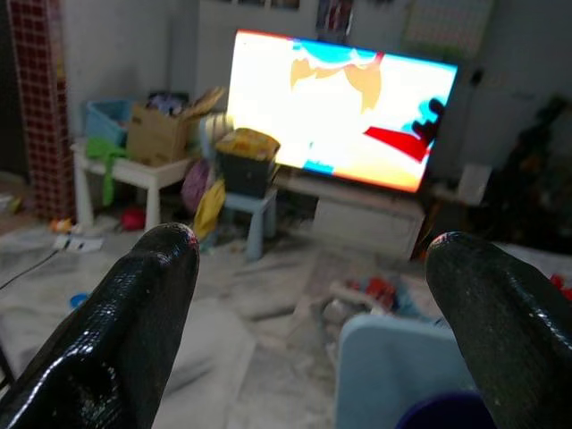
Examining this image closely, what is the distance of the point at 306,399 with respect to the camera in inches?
41.72

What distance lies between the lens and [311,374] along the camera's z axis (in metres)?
1.144

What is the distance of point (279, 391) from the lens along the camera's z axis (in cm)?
107.1

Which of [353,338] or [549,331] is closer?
[549,331]

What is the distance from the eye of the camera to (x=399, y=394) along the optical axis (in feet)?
1.580

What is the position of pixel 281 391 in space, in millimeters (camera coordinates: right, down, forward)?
(-21, 534, 1071)

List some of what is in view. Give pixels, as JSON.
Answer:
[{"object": "screen", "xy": [335, 106]}]

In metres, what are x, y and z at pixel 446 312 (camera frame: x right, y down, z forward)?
(0.043, 0.027, 0.098)

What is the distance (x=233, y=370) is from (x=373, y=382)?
739 mm

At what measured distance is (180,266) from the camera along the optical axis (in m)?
0.083

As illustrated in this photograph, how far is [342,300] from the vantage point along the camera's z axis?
3.971 ft

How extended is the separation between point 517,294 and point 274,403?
1.105m

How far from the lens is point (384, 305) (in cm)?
129.4

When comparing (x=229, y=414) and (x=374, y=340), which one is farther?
(x=229, y=414)

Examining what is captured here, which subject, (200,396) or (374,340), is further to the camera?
(200,396)

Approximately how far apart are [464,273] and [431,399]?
1.364 ft

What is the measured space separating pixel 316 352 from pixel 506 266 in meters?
1.252

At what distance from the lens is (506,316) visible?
68 mm
